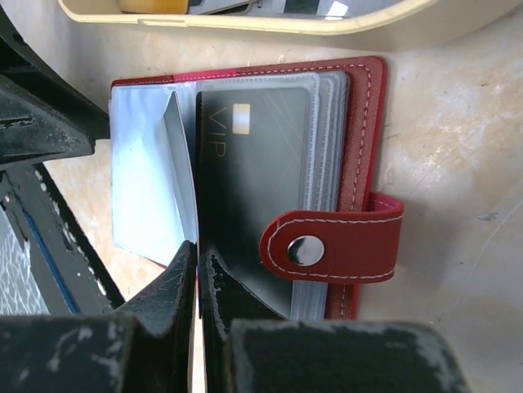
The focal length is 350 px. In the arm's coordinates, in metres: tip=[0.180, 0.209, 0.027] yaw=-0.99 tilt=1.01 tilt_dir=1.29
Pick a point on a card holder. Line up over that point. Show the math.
Card holder: at (353, 147)
Going straight down, the gripper lands at: (230, 239)
Offset right in the picture ≈ 0.057 m
Offset up in the picture ≈ 0.044 m
Picture right, in the arm's axes = (cos(yaw), sin(yaw)) = (cos(-0.99), sin(-0.99)) = (0.549, -0.836)
Picture up, in the arm's axes = (-sin(yaw), cos(yaw)) = (0.836, 0.549)
Move = offset right × picture right + offset up × picture up = 0.057 × (0.549, -0.836) + 0.044 × (0.836, 0.549) = (0.068, -0.023) m
New position = tip + move = (0.180, 0.209) + (0.068, -0.023) = (0.248, 0.186) m
Length of the move = √(0.068² + (-0.023)²) = 0.072 m
Lined up before the move (within 0.02 m)? 0.072 ≥ 0.02, so no
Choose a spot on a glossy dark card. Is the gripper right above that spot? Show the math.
Glossy dark card: at (256, 164)
Going straight down, the gripper lands at: (230, 239)
Offset right in the picture ≈ 0.024 m
Offset up in the picture ≈ 0.037 m
Picture right, in the arm's axes = (cos(yaw), sin(yaw)) = (cos(-0.99), sin(-0.99)) = (0.549, -0.836)
Picture up, in the arm's axes = (-sin(yaw), cos(yaw)) = (0.836, 0.549)
Move = offset right × picture right + offset up × picture up = 0.024 × (0.549, -0.836) + 0.037 × (0.836, 0.549) = (0.044, 0.000) m
New position = tip + move = (0.180, 0.209) + (0.044, 0.000) = (0.224, 0.209) m
Length of the move = √(0.044² + 0.000²) = 0.044 m
Lined up (within 0.02 m)? 0.044 ≥ 0.02, so no
